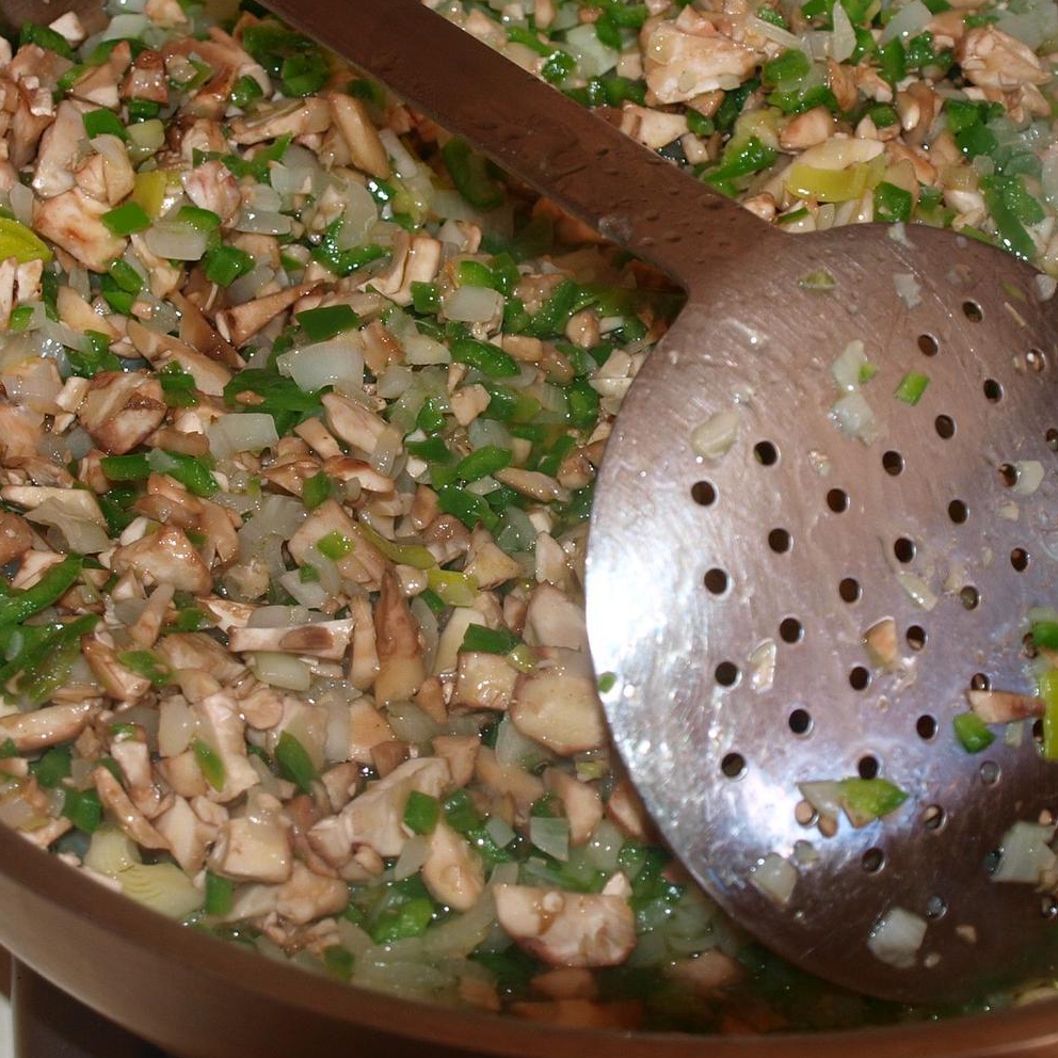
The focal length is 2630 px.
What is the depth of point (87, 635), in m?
0.455
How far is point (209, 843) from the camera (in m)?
0.435
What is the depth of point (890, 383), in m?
0.445
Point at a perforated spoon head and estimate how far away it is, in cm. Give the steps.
Pixel: (874, 597)
Edges: (867, 226), (880, 994)
Apparent size = sqrt((880 - 867)^2 + (994 - 226)^2) = 768 px
Physical size: about 12.6 cm
Depth = focal length * physical size / apparent size = 2630 * 12.6 / 768 = 43.1 cm
